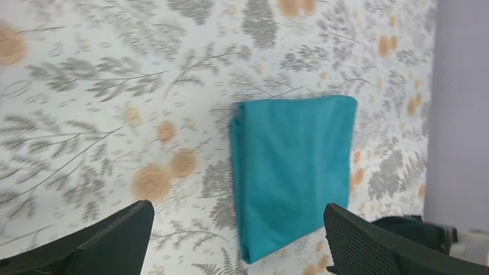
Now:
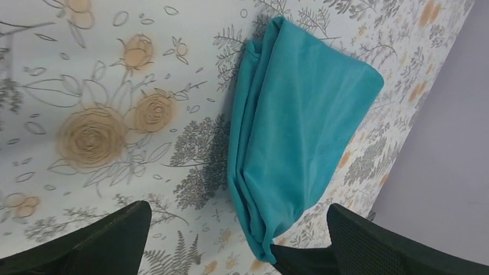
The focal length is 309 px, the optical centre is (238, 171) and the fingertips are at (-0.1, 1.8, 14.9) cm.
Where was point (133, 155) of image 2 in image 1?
[177, 192]
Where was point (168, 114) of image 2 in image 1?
[192, 163]
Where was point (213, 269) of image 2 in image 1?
out of view
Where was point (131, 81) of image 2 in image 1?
[166, 147]
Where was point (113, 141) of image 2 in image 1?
[162, 184]
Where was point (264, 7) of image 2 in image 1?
[236, 85]
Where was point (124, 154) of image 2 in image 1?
[170, 192]
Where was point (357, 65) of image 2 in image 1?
[325, 101]
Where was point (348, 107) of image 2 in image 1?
[336, 130]
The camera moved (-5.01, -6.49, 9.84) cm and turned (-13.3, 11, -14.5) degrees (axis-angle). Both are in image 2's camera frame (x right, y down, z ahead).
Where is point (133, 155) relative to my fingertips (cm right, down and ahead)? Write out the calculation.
Same point in image 1: (177, 192)
Lens distortion: small
With the camera's turn undone = (177, 192) rotated by (13.3, -11, 14.5) degrees = (117, 94)
Parallax in y = 94 − 155 = -61 px
Pixels from centre = 94 − 171 = -77 px
Depth = (focal length × move down − pixels from centre × move ahead) / parallax = (309 × (-6.49) − (-77) × 9.84) / (-61) = (-2005.41 − (-757.68)) / (-61) = -1247.73 / (-61) = 20.5 cm
Right of the camera = (x − centre x) × depth / focal length = (133 − 238) × 20.5 / 309 = -7.0 cm
Down from the camera = (y − centre y) × depth / focal length = (155 − 171) × 20.5 / 309 = -1.1 cm
From the fingertips = (right, down, depth) − fingertips = (-7.0, -1.1, 20.5) − (-0.1, 1.8, 14.9) = (-6.9, -2.9, 5.6) cm
Would closing now pinch that exact spot? no
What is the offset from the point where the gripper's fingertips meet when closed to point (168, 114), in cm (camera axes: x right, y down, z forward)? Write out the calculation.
Same point in image 1: (192, 163)
Lens distortion: small
With the camera's turn undone = (192, 163) rotated by (13.3, -11, 14.5) degrees = (139, 67)
Parallax in y = 67 − 114 = -47 px
Pixels from centre = 67 − 171 = -104 px
Depth = (focal length × move down − pixels from centre × move ahead) / parallax = (309 × (-6.49) − (-104) × 9.84) / (-47) = (-2005.41 − (-1023.36)) / (-47) = -982.05 / (-47) = 20.9 cm
Right of the camera = (x − centre x) × depth / focal length = (168 − 238) × 20.9 / 309 = -4.7 cm
Down from the camera = (y − centre y) × depth / focal length = (114 − 171) × 20.9 / 309 = -3.9 cm
From the fingertips = (right, down, depth) − fingertips = (-4.7, -3.9, 20.9) − (-0.1, 1.8, 14.9) = (-4.6, -5.7, 6.0) cm
Would closing now pinch that exact spot? no
